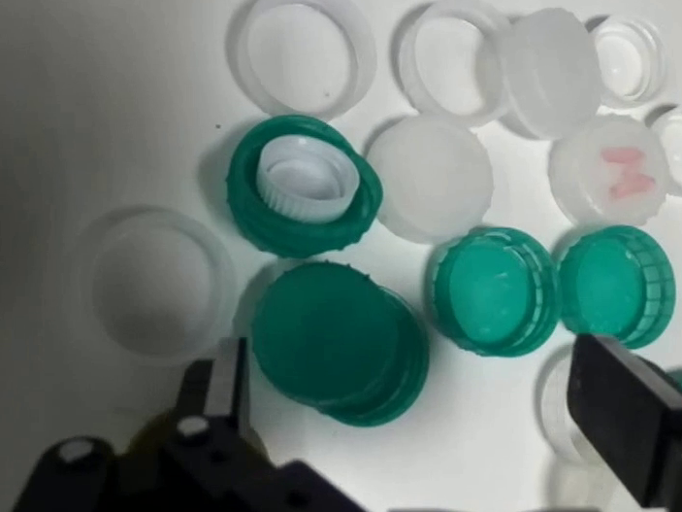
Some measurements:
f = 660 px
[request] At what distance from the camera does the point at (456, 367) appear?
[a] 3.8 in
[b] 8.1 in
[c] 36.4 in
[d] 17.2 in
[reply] b
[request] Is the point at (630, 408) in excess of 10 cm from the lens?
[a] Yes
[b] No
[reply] a
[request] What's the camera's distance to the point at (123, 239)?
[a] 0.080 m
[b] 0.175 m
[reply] b
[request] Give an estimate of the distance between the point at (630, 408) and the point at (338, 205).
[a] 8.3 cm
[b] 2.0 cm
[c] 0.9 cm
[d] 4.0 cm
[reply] a
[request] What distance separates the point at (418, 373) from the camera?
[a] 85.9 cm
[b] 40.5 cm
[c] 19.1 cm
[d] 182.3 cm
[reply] c
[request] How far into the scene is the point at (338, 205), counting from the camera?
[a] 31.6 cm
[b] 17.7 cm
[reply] b
